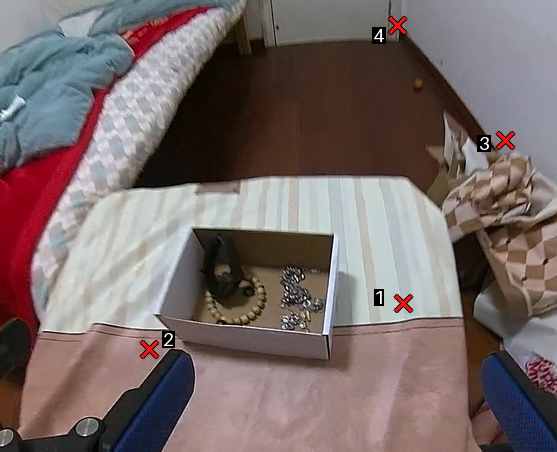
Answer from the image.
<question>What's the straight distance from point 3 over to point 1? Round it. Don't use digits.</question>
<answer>one hundred one centimetres</answer>
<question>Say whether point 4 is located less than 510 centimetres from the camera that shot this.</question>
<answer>yes</answer>
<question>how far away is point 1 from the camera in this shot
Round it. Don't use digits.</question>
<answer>thirty-eight centimetres</answer>
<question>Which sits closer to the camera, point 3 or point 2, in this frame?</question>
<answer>point 2</answer>
